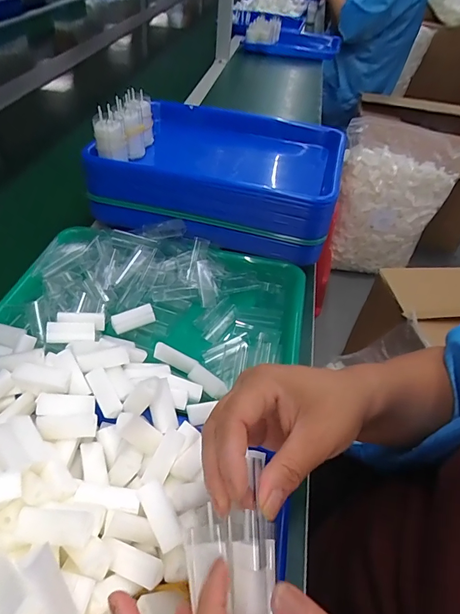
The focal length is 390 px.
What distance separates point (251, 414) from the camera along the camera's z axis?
0.217 meters

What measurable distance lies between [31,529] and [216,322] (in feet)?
0.901

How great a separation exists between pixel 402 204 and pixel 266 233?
49.63 inches

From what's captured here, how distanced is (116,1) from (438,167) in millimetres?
1906

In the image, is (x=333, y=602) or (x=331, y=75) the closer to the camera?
(x=333, y=602)

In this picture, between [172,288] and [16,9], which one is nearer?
[172,288]

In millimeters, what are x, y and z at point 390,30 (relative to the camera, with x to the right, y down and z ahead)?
(673, -1162, 1777)

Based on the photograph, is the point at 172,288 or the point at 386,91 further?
the point at 386,91

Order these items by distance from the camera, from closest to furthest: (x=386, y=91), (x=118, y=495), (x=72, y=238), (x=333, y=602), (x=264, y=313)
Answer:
(x=118, y=495)
(x=333, y=602)
(x=264, y=313)
(x=72, y=238)
(x=386, y=91)

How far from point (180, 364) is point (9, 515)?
19.7cm

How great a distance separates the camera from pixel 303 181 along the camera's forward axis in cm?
60.7

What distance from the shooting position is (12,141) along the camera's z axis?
1.765 meters

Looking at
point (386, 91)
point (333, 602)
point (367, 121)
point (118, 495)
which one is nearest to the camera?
point (118, 495)

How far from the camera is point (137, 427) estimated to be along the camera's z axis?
11.94 inches

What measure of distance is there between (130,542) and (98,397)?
0.391 feet

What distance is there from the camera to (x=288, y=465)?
0.214 metres

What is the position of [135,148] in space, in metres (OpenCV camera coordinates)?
(-0.131, -0.219, 0.549)

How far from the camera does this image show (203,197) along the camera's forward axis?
498 millimetres

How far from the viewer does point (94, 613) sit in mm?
221

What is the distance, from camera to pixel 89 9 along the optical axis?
2134 millimetres

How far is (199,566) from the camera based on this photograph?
195mm

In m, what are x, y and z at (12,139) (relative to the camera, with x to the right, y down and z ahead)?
(-0.985, -0.754, 1.756)

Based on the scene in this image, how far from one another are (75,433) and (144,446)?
0.057 meters
